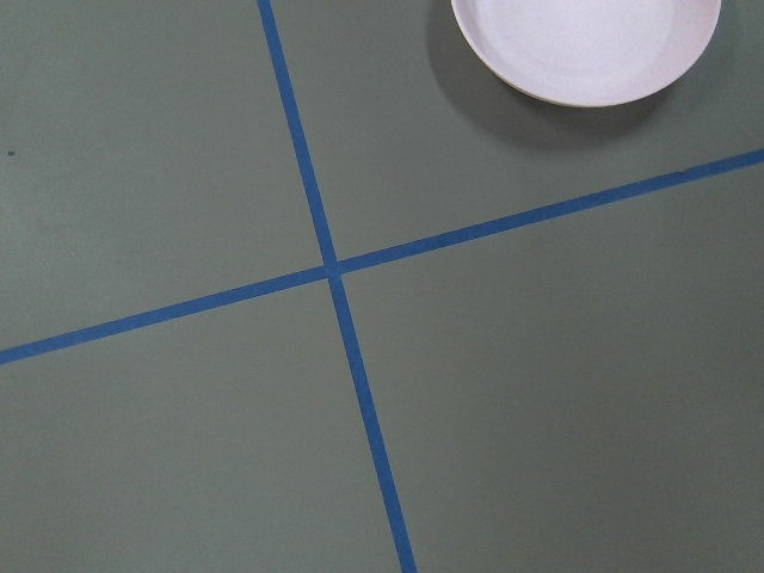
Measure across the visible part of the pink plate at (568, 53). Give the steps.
Actual size ≈ 15.9 cm
Edge pixels: (476, 53), (701, 53)
Size in the image = 701 - 476 = 225 px
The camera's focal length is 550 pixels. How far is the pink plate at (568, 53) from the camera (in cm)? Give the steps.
Depth = focal length × actual size / size in the image = 550 × 15.9 / 225 = 38.9 cm
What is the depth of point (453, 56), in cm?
42.2
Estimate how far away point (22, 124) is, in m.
0.423
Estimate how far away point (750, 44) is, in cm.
41.8
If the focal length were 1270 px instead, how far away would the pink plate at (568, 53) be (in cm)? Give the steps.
Depth = focal length × actual size / size in the image = 1270 × 15.9 / 225 = 89.7 cm
